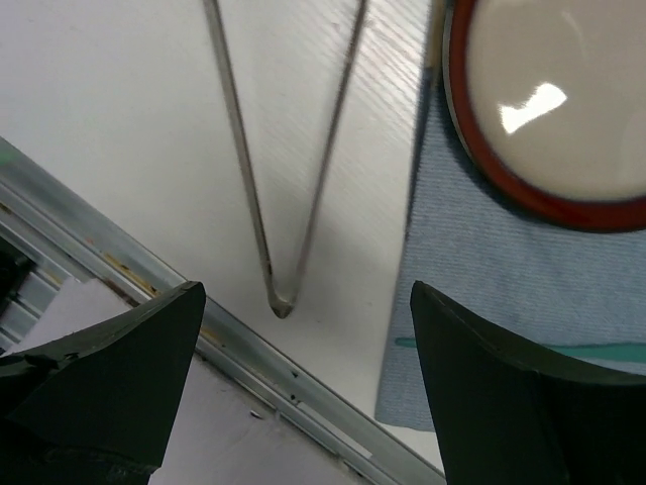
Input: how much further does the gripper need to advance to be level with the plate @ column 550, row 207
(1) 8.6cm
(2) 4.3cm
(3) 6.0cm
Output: (1)
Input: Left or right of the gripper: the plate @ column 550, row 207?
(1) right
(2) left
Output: (1)
